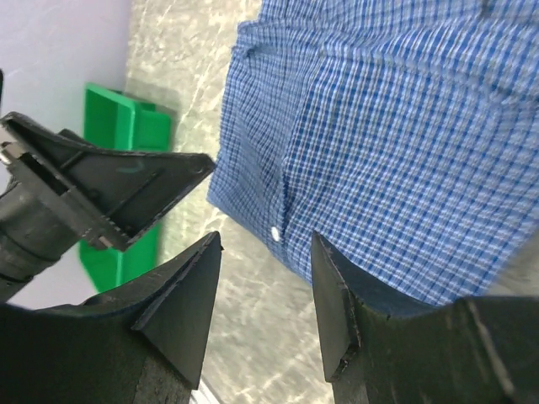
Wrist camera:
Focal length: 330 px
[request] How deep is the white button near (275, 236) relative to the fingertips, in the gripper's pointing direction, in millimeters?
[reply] 88 mm ahead.
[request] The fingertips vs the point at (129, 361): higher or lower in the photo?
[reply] In the photo, the fingertips appear higher than the point at (129, 361).
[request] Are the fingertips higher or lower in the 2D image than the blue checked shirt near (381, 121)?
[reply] In the 2D image, the fingertips appear lower than the blue checked shirt near (381, 121).
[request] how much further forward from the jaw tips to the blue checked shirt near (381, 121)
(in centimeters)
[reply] 10.7 cm or so.
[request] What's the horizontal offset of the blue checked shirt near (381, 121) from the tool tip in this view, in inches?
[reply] From here, 3.0 in to the right.
